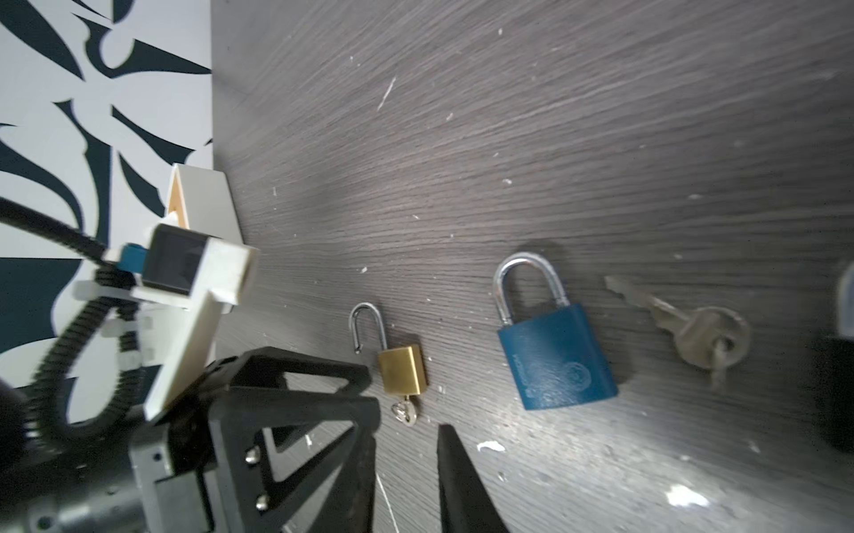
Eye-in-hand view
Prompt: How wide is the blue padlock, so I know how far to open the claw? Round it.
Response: From the image, the width of the blue padlock is estimated at 4 centimetres.

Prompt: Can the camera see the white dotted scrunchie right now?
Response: No

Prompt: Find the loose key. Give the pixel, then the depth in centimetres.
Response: x=683, y=332, 10 centimetres

